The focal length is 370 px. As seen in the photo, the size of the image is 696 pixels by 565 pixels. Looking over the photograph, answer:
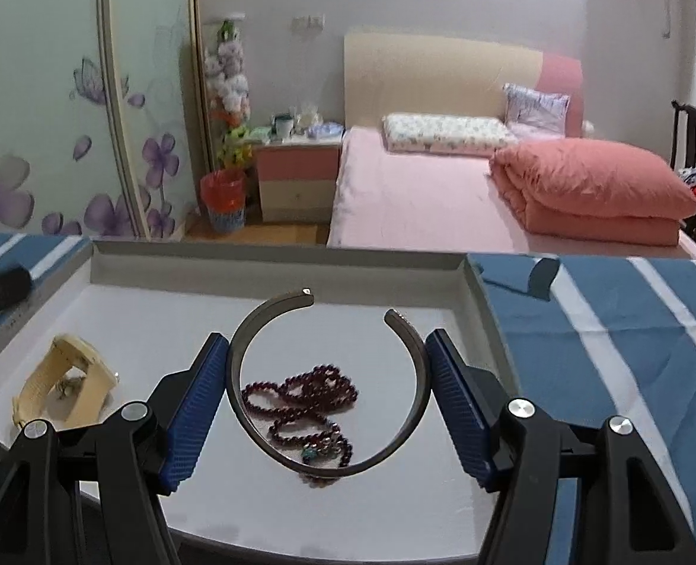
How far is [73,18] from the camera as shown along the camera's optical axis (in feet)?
2.486

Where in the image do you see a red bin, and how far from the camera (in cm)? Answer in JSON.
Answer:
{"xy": [223, 201], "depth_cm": 179.5}

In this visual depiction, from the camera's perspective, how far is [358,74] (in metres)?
1.762

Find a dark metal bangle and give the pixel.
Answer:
(415,408)

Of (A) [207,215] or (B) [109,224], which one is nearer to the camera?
(B) [109,224]

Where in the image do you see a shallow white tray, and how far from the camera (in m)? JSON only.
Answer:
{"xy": [282, 266], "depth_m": 0.279}

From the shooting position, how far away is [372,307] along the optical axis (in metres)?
0.267

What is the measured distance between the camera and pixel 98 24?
2.952 feet

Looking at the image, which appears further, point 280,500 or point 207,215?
point 207,215

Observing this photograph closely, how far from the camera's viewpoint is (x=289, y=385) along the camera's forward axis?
0.199 m

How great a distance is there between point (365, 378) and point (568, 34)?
2422 millimetres

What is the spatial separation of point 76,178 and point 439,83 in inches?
71.55

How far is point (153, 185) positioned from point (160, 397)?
5.754ft

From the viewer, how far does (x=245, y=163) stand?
190.1 centimetres

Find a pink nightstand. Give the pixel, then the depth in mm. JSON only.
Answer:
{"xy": [297, 180], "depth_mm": 1833}

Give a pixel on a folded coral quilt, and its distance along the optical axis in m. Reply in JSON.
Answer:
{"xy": [596, 195], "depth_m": 0.864}

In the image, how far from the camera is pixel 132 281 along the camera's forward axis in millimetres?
281

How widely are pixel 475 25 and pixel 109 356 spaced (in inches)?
87.20

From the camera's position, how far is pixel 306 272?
0.911 ft

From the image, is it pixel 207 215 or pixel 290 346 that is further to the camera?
pixel 207 215

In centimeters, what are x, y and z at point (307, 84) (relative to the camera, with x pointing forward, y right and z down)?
(185.7, -22.0, -112.1)

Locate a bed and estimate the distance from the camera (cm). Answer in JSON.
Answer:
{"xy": [418, 192], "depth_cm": 123.7}

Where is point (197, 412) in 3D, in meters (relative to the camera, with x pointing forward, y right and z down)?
(0.084, -0.038, 0.034)
